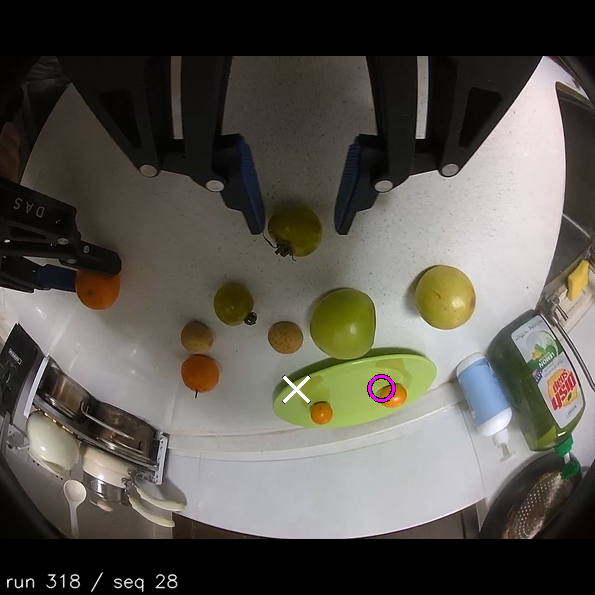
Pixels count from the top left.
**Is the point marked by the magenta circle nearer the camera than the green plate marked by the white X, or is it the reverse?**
green plate marked by the white X

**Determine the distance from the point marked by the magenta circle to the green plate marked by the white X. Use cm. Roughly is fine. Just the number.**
13

